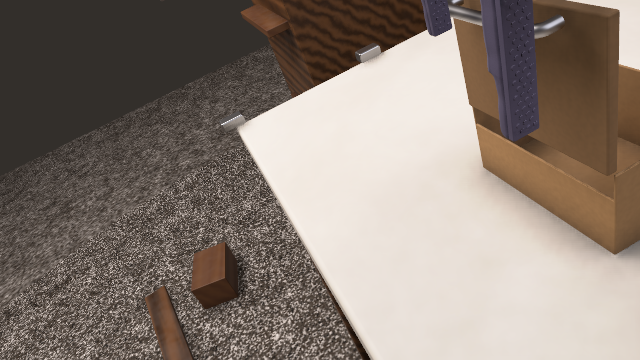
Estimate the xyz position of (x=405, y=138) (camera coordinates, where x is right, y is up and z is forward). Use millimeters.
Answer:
(119, 58, 664)

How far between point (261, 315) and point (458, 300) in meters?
1.124

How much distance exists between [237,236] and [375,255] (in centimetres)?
137.4

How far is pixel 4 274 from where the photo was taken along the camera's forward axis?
2.206 metres

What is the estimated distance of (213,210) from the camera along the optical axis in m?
2.025

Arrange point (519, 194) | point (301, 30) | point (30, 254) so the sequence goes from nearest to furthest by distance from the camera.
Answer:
point (519, 194) → point (301, 30) → point (30, 254)

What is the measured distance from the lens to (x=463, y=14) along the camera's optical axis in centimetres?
37.8

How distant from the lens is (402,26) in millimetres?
1515

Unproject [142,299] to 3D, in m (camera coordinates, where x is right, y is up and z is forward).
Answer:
(-0.641, -0.432, 1.724)

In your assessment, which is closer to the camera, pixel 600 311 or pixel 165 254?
pixel 600 311

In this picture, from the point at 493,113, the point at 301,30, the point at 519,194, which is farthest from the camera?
the point at 301,30

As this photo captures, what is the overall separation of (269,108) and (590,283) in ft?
7.697

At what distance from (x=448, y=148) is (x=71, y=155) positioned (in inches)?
121.51

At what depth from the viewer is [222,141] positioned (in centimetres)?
251.7

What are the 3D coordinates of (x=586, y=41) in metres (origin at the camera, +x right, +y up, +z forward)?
(0.178, 0.092, 0.318)

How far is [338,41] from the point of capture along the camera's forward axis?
1461mm

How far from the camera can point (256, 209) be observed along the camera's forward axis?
75.67 inches

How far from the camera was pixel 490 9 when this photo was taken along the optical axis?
21.2 centimetres

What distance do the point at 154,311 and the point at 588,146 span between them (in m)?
1.547

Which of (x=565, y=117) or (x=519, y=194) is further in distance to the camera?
(x=519, y=194)

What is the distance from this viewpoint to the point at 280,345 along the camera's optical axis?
1356 mm

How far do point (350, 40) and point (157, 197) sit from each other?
1.295m

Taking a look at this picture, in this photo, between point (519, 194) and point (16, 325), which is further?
point (16, 325)
